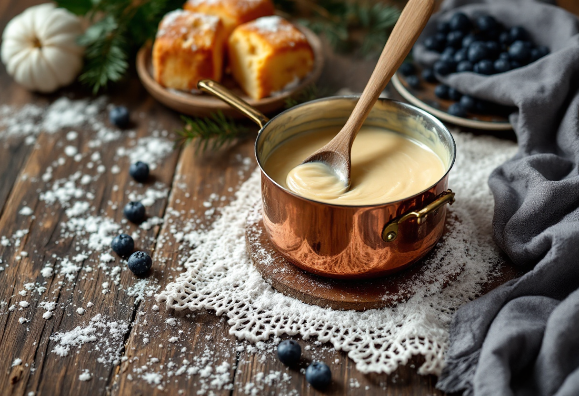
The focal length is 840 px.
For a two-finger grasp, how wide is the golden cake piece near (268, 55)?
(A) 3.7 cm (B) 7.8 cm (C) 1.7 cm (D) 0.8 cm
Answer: (B) 7.8 cm
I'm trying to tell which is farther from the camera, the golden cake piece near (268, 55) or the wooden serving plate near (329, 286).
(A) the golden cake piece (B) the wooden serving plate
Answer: (A) the golden cake piece
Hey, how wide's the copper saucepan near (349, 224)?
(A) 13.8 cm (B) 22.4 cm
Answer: (A) 13.8 cm
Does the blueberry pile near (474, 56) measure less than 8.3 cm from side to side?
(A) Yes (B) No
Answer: (B) No
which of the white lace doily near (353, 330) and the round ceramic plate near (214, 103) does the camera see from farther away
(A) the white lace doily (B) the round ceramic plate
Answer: (B) the round ceramic plate
